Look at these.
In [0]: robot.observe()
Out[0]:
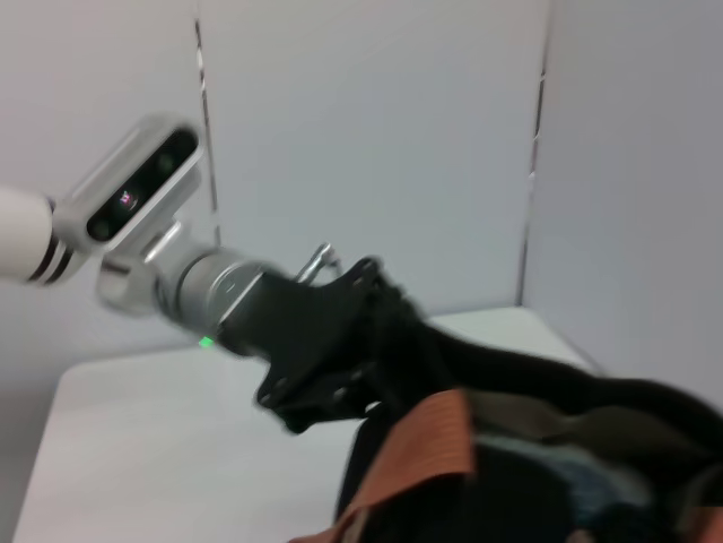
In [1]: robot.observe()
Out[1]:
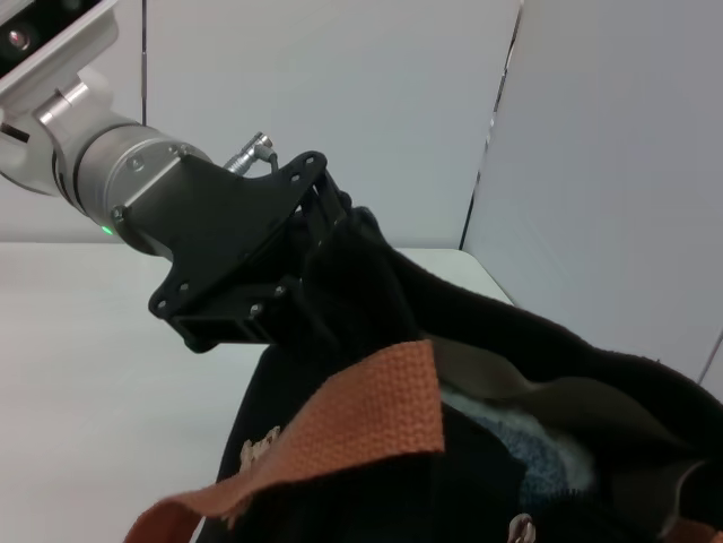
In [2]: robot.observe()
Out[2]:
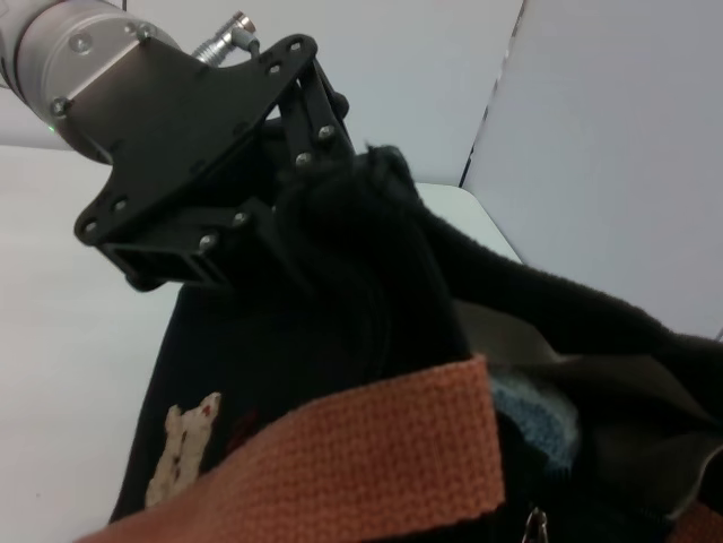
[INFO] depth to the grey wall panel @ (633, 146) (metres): 0.583
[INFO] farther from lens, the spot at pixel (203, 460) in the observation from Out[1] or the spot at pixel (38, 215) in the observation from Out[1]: spot at pixel (38, 215) in the observation from Out[1]
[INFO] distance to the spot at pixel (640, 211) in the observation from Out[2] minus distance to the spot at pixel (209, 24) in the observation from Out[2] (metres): -0.101
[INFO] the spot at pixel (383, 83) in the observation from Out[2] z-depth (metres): 0.759
